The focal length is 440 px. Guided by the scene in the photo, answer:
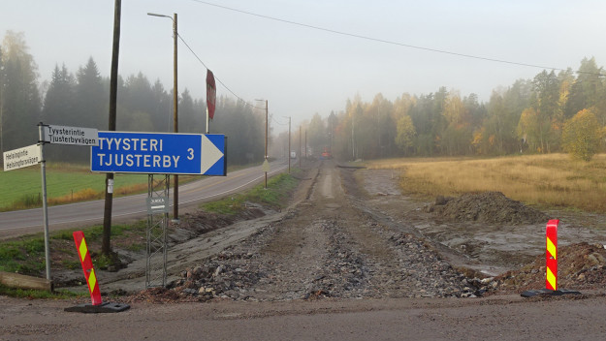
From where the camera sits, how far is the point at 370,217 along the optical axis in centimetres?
2341

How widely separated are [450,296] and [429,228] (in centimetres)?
1400

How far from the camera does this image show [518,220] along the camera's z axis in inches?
886

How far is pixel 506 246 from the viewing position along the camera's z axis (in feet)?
56.4

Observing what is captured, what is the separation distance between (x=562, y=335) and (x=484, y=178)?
43.6 m

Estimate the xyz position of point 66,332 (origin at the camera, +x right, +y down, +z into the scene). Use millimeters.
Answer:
(-3039, 2088, 5720)

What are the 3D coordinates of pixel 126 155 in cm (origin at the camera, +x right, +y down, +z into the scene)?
(-347, -29, 876)

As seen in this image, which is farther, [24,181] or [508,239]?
[24,181]

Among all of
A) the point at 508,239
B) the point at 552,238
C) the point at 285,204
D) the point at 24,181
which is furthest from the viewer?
the point at 24,181

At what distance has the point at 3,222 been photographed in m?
19.4

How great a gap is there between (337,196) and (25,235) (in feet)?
79.4

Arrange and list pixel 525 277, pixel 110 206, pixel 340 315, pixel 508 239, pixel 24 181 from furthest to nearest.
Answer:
pixel 24 181, pixel 508 239, pixel 110 206, pixel 525 277, pixel 340 315

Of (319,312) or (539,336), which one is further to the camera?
(319,312)

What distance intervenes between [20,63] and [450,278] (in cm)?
7333

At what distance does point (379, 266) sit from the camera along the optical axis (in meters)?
12.1

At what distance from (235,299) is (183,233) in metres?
12.0

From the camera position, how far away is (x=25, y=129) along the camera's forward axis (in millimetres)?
61442

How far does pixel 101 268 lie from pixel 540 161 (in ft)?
209

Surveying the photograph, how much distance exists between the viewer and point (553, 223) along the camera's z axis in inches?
299

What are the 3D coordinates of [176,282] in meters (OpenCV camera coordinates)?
(-2.68, 2.39, 9.45)

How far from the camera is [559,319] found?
18.9 ft

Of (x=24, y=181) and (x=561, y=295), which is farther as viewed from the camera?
(x=24, y=181)

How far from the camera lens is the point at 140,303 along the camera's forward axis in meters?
7.66
